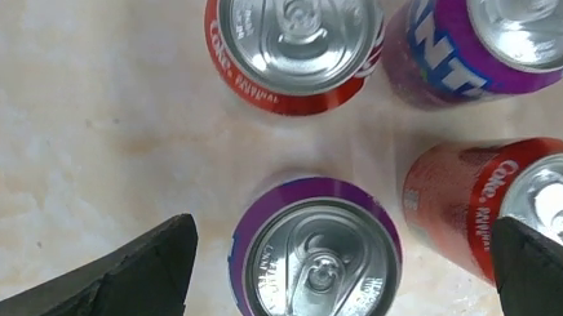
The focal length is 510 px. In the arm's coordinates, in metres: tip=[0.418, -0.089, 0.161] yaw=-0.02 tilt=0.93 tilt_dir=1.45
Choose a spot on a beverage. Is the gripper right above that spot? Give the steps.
Beverage: pixel (315, 256)
Spot straight below the gripper: (335, 224)
Gap right in the image ≈ -0.007 m
Gap up in the image ≈ -0.010 m
Image right, in the arm's axes = (cos(yaw), sin(yaw)) = (cos(-0.02), sin(-0.02)) = (1.000, -0.020)
Image up, in the arm's axes = (-sin(yaw), cos(yaw)) = (0.020, 1.000)
Move = gap right * image right + gap up * image up = -0.007 * (1.000, -0.020) + (-0.010) * (0.020, 1.000) = (-0.007, -0.010) m
Goal = tip + move = (0.418, -0.089) + (-0.007, -0.010) = (0.411, -0.099) m
Distance to move = sqrt((-0.007)^2 + (-0.010)^2) = 0.012 m
Lined up (within 0.02 m)? 0.012 < 0.02, so yes
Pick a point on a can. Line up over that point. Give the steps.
Can: pixel (508, 16)
Spot straight below the gripper: (335, 224)
Gap right in the image ≈ 0.063 m
Gap up in the image ≈ 0.074 m
Image right, in the arm's axes = (cos(yaw), sin(yaw)) = (cos(-0.02), sin(-0.02)) = (1.000, -0.020)
Image up, in the arm's axes = (-sin(yaw), cos(yaw)) = (0.020, 1.000)
Move = gap right * image right + gap up * image up = 0.063 * (1.000, -0.020) + 0.074 * (0.020, 1.000) = (0.064, 0.073) m
Goal = tip + move = (0.418, -0.089) + (0.064, 0.073) = (0.482, -0.016) m
Distance to move = sqrt(0.064^2 + 0.073^2) = 0.097 m
Already lined up (within 0.02 m)? 0.097 >= 0.02, so no
